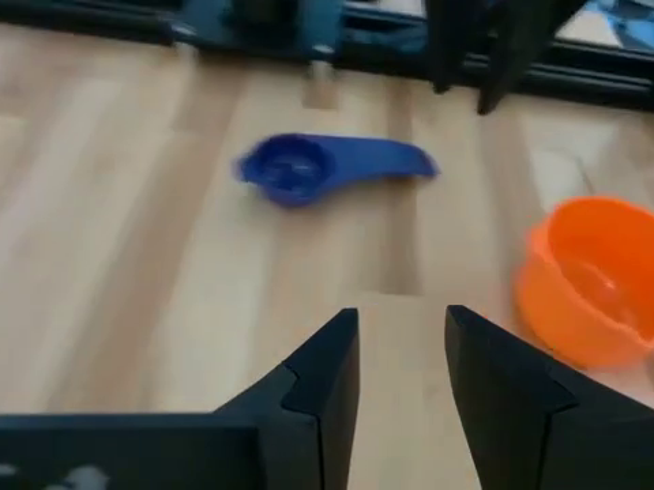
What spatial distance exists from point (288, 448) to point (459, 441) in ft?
0.617

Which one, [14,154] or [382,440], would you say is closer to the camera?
[382,440]

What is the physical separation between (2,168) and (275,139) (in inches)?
6.75

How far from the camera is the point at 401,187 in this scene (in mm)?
309

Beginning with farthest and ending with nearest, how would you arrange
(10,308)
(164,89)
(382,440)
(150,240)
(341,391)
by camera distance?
(164,89) > (150,240) > (10,308) > (382,440) > (341,391)

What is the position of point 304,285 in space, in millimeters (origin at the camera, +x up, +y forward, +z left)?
(-23, 251, 12)

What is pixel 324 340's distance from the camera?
85 millimetres

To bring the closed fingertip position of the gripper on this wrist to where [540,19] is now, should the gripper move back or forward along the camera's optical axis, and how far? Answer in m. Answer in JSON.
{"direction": "forward", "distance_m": 0.057}

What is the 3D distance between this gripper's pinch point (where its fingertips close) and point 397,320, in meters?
0.136

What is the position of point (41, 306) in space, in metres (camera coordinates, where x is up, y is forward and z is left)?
(-0.031, 0.232, 0.143)

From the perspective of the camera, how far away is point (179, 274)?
0.250 metres

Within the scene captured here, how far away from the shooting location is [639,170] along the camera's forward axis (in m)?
0.339

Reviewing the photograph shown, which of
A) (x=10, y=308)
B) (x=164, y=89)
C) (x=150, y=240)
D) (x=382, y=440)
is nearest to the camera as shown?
(x=382, y=440)

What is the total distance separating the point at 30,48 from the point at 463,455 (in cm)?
43.3

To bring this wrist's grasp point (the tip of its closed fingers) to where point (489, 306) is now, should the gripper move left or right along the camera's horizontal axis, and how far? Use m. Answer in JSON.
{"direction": "right", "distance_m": 0.077}

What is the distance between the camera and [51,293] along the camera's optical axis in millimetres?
237

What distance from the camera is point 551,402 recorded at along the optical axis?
2.31 inches

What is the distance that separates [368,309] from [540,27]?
156mm

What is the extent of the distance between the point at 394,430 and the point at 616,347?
112mm

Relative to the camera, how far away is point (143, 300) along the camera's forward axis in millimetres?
238

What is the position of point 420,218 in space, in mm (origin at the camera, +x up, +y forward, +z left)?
(18, 292, -63)

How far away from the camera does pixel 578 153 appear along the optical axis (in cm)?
35.2

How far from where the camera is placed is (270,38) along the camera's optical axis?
36.1 centimetres

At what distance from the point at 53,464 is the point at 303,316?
202mm

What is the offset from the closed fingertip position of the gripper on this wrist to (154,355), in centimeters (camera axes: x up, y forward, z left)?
(-3.4, 11.2, 10.2)

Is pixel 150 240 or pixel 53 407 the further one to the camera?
pixel 150 240

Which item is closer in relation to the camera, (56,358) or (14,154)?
(56,358)
